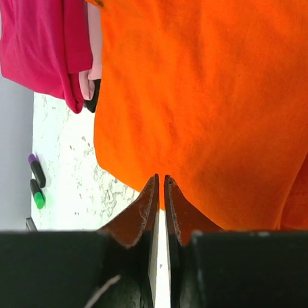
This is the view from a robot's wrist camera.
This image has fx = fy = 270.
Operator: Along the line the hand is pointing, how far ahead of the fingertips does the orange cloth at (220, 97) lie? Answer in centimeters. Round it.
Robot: 4 centimetres
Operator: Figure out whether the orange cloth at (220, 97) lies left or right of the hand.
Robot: right
